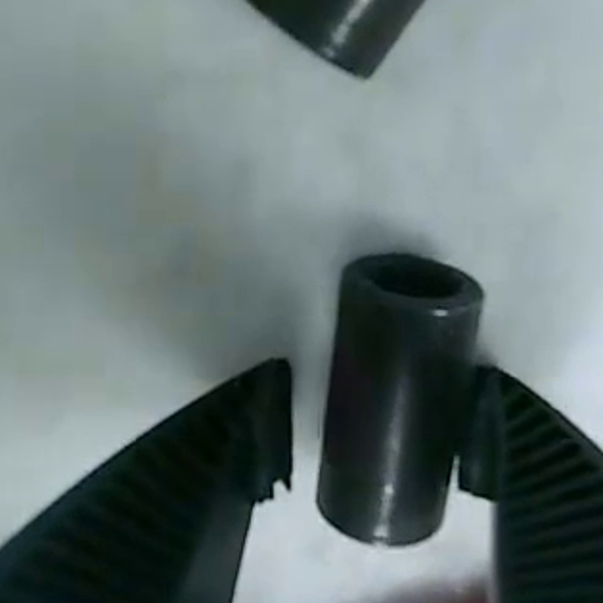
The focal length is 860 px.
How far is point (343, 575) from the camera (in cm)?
13.6
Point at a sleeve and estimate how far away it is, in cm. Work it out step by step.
Location: (402, 401)
Edges: (382, 545), (416, 254)
Span in pixels = sqrt((416 - 382)^2 + (545 - 254)^2) = 293 px
Physical span: about 4.0 cm
Distance from the camera = focal length * physical span / span in pixels = 860 * 4.0 / 293 = 11.7 cm
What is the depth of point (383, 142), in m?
0.112
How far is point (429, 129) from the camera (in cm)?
11.2
